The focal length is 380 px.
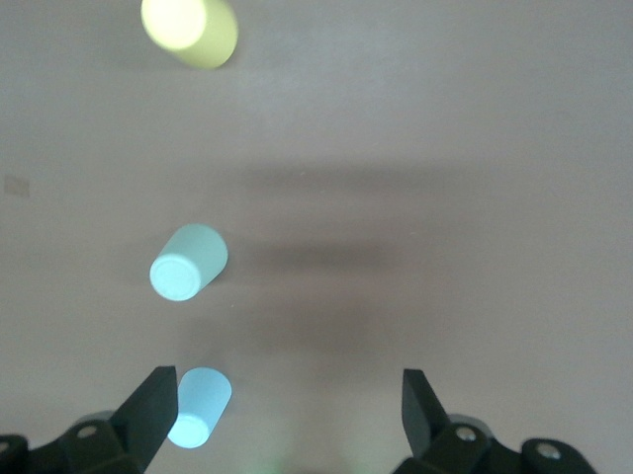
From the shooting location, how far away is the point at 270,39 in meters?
0.410

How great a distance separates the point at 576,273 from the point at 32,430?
82.5cm

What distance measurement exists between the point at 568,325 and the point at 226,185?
48.7cm

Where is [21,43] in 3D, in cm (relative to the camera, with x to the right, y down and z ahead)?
(-32.6, -21.4, 41.7)

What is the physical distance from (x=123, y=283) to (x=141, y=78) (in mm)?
261

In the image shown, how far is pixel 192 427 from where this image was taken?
482 mm

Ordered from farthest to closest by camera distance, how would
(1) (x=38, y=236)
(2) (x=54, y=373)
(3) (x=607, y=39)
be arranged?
(2) (x=54, y=373), (1) (x=38, y=236), (3) (x=607, y=39)

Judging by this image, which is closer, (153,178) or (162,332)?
(153,178)

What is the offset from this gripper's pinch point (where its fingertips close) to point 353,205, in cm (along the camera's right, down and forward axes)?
(5.3, -10.0, 30.3)

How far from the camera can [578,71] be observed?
414 millimetres

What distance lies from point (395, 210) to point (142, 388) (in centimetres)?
38.1

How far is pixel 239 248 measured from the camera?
488 mm

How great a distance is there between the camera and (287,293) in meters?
0.507

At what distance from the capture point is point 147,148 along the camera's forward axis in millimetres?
450

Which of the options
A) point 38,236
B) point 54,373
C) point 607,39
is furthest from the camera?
point 54,373

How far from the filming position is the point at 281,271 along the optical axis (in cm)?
49.7

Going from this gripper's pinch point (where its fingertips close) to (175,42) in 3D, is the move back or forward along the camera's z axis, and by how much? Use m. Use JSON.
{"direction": "forward", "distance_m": 0.174}

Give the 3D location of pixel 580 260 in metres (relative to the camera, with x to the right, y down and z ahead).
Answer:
(0.333, 0.028, 0.484)

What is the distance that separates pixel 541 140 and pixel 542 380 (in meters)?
0.340

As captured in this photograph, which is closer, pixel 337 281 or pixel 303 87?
pixel 303 87

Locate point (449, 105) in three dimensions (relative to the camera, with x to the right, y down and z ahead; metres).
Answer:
(0.147, -0.150, 0.428)

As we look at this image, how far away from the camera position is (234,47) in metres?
0.414

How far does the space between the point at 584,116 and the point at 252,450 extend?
2.114ft

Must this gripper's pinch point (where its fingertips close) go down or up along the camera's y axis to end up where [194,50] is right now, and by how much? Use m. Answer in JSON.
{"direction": "up", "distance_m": 0.236}

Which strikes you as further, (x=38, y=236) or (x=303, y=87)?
(x=38, y=236)

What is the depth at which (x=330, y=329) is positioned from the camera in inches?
20.59

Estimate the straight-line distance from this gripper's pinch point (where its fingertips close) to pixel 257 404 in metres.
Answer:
0.452
